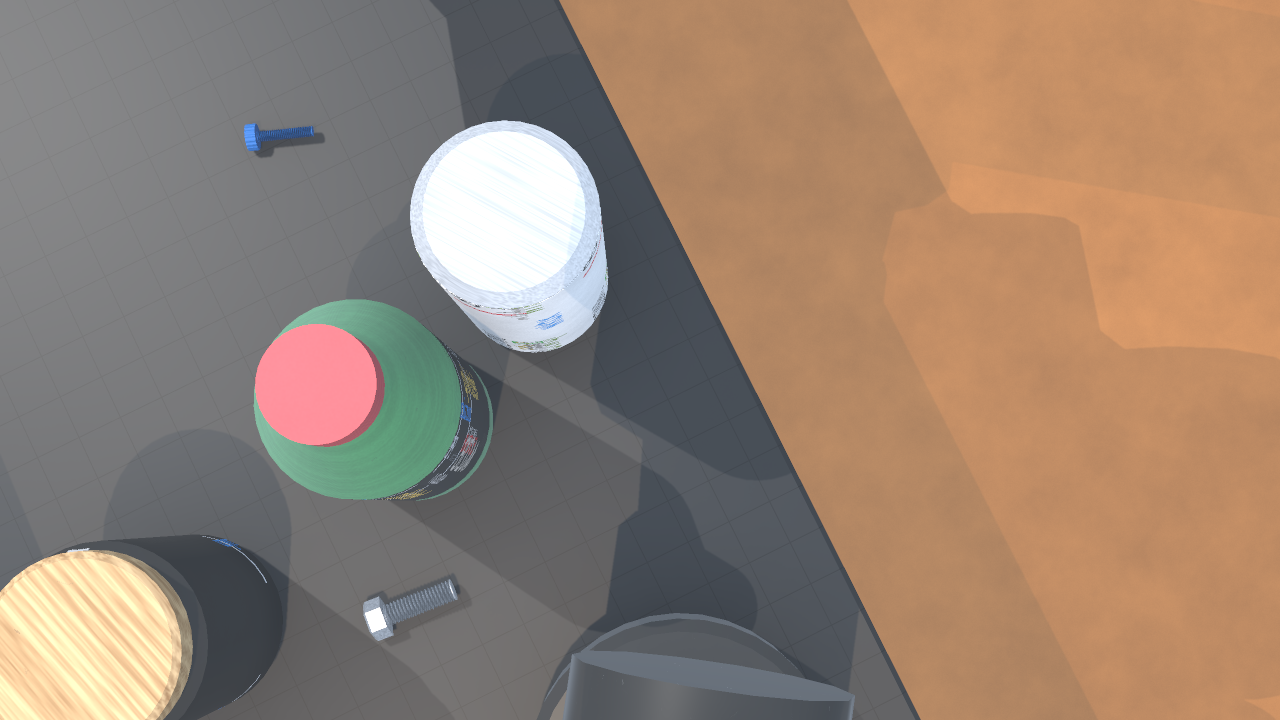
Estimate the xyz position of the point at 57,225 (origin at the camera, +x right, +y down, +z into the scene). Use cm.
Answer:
(-21.0, -4.9, 56.9)

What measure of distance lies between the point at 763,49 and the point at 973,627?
0.50m

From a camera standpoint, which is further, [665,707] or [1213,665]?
[1213,665]

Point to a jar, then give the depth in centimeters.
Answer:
[136, 630], 43.4 centimeters

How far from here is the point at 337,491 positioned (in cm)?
43.5

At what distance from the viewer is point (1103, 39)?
1306mm

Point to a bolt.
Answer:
(404, 608)

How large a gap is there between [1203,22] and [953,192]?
25.5cm

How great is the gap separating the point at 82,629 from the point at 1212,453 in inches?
41.06

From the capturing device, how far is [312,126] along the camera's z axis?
1.861 feet

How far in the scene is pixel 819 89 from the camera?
1.30 meters

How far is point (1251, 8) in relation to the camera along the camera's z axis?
4.294 ft

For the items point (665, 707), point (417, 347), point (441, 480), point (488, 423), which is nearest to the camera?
point (665, 707)

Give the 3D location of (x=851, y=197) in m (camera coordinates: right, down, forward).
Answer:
(0.174, -0.133, 1.293)

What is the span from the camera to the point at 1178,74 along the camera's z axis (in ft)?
4.28

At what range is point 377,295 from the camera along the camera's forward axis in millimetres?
567

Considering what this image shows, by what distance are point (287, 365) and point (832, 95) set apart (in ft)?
3.18

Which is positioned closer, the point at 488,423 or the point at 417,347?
the point at 417,347

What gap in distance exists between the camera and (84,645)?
1.423 ft
